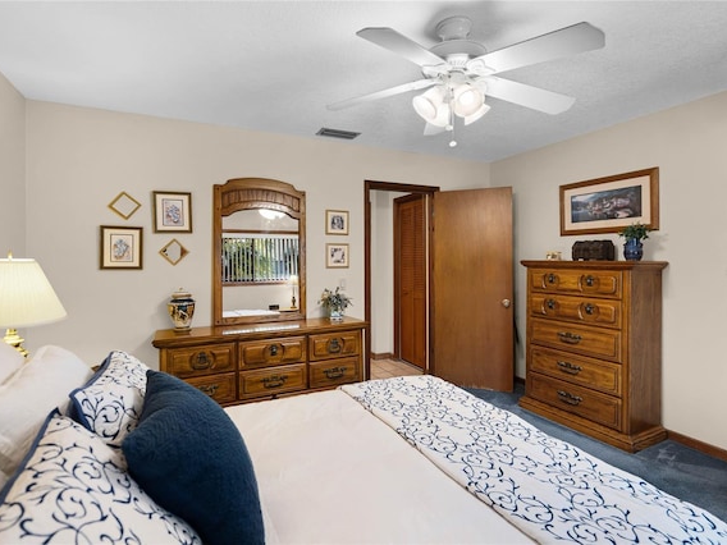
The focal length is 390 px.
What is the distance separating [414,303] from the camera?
16.9 ft

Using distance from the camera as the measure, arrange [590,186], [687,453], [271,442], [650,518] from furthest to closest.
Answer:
[590,186], [687,453], [271,442], [650,518]

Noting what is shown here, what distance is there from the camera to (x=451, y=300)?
429 cm

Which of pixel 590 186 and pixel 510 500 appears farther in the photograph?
pixel 590 186

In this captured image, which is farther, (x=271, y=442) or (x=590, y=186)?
(x=590, y=186)

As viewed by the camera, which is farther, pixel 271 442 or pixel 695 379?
pixel 695 379

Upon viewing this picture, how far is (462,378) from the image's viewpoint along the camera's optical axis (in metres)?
4.26

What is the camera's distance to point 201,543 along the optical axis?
845 millimetres

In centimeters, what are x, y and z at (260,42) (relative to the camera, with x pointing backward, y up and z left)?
(-207, 121, 54)

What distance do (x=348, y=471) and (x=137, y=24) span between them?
2.23 m

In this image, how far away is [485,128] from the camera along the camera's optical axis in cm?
344

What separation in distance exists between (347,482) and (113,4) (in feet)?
7.26

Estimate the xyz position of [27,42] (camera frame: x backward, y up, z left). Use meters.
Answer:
(-2.06, 1.21, 1.77)

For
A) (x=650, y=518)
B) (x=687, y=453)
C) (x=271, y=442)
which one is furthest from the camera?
(x=687, y=453)

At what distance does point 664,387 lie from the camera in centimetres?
311

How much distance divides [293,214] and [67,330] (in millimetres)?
1966

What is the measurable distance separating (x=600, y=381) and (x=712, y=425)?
742mm

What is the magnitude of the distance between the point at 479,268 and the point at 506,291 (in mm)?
365

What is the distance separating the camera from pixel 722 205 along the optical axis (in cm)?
276

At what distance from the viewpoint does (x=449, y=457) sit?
1.37 metres

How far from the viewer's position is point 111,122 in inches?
118

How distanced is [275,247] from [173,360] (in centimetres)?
127

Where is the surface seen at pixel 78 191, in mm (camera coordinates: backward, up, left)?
(-2927, 606, 2128)
